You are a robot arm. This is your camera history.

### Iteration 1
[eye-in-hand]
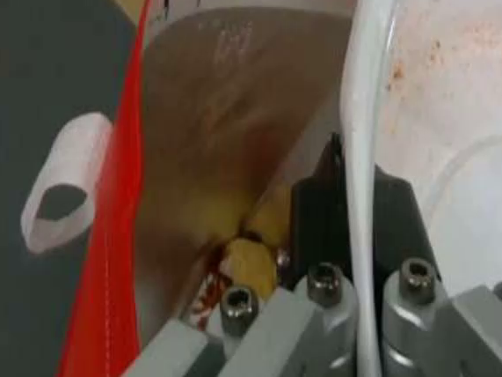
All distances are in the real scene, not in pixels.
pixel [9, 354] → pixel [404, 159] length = 331 mm
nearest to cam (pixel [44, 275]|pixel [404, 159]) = pixel [404, 159]

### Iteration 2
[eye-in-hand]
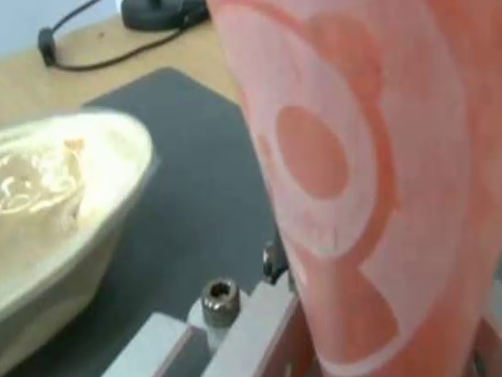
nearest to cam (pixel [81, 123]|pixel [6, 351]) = pixel [6, 351]
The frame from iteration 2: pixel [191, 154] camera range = 425 mm
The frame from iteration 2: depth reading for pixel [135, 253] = 344 mm
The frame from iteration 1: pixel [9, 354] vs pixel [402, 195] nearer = pixel [402, 195]
